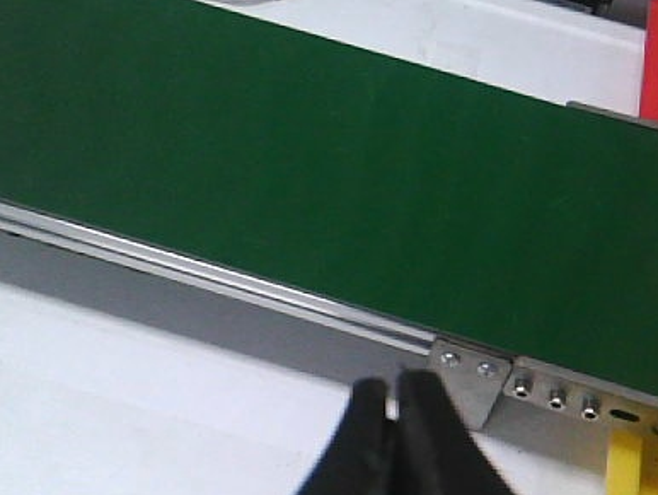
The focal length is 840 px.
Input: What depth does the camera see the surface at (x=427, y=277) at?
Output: 356 mm, roughly.
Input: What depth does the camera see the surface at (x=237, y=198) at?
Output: 373 mm, roughly.
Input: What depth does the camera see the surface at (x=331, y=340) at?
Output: 416 mm, roughly.
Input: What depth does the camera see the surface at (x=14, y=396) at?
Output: 391 mm, roughly.
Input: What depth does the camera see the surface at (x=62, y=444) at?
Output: 379 mm, roughly.
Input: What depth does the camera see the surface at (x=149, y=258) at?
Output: 358 mm, roughly.
